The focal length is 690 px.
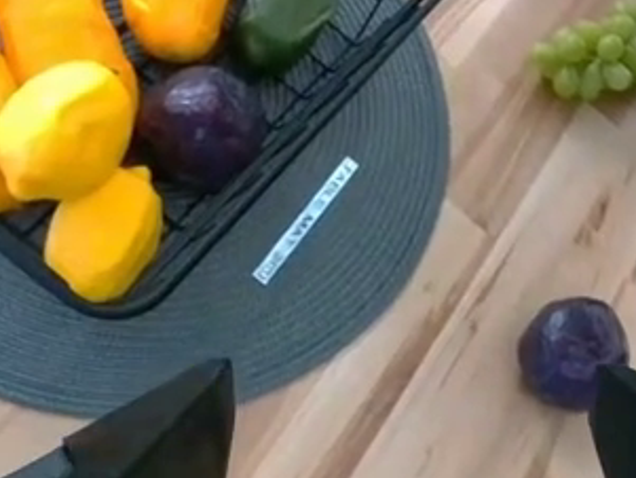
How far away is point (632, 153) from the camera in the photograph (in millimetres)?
490

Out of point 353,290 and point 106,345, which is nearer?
point 106,345

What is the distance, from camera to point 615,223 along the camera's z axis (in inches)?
18.29

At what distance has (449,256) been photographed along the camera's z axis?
1.378ft

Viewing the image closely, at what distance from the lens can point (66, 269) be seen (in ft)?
1.048

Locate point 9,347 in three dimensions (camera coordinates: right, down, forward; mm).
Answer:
(-148, 53, 336)

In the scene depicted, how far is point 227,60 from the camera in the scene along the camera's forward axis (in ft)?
1.360

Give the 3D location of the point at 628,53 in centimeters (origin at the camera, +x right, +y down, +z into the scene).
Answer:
(21.0, -12.4, 45.3)

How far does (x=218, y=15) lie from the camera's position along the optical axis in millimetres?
382

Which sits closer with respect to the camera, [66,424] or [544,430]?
[66,424]

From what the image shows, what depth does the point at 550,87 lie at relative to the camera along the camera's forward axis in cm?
48.8

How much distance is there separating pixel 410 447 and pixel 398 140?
0.188 meters

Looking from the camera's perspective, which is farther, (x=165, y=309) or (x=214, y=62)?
(x=214, y=62)

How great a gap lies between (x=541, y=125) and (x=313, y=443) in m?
0.271

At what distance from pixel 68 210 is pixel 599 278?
329 millimetres

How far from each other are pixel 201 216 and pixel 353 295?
9.6 centimetres

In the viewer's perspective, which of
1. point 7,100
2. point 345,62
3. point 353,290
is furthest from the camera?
point 345,62

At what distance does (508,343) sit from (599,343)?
0.191ft

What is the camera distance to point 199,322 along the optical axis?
0.365 metres

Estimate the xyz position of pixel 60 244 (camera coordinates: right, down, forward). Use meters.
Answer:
(-0.117, 0.003, 0.320)

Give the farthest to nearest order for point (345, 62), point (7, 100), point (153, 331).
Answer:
1. point (345, 62)
2. point (153, 331)
3. point (7, 100)

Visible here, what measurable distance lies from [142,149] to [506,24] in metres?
0.284

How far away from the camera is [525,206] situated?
44.8 centimetres
